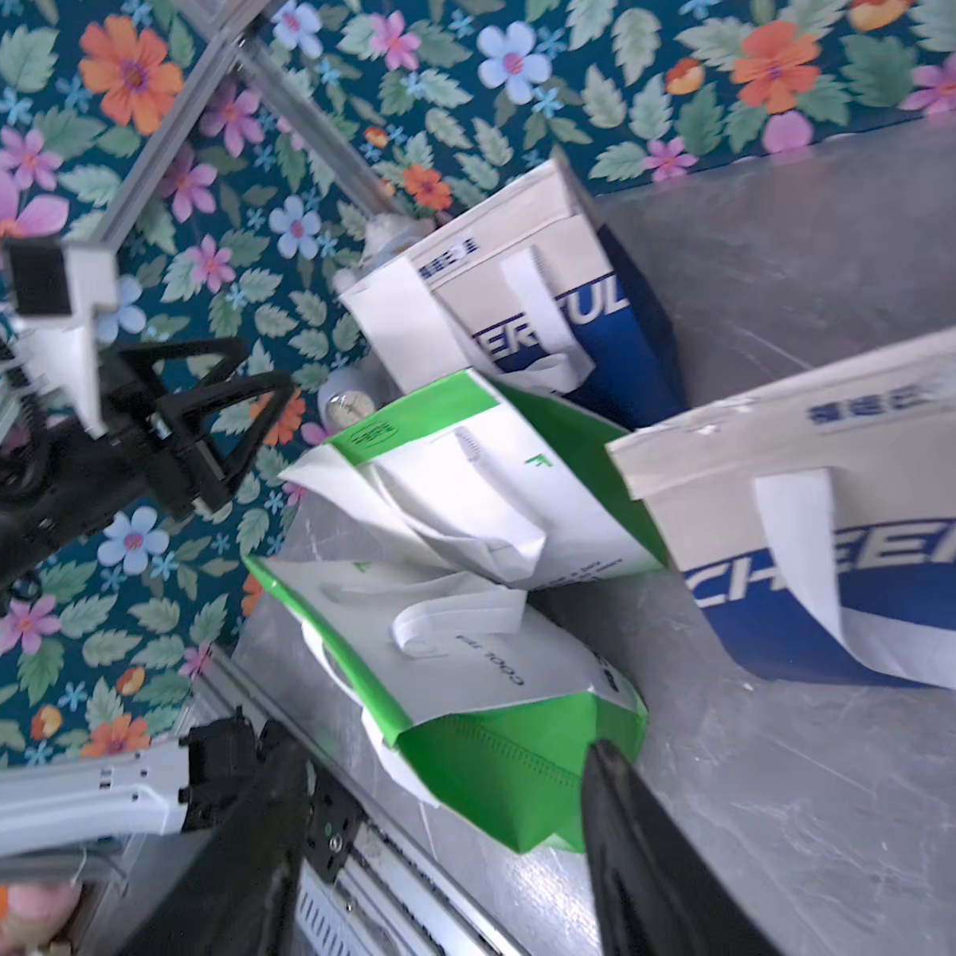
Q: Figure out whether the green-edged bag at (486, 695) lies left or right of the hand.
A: right
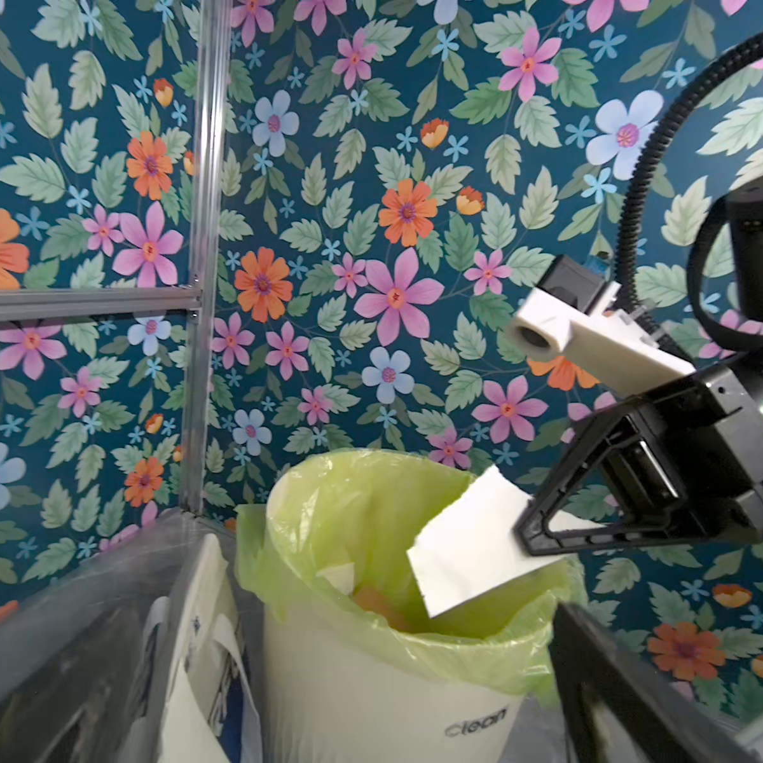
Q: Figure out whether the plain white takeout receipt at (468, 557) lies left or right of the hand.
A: right
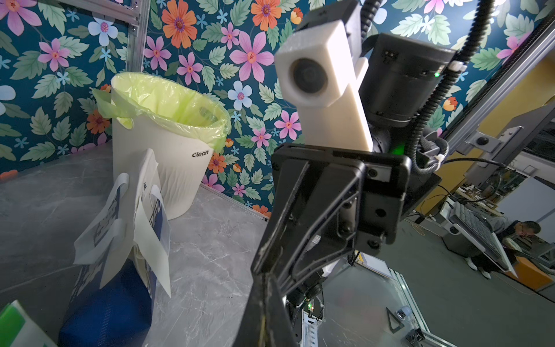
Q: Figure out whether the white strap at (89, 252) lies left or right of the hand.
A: left
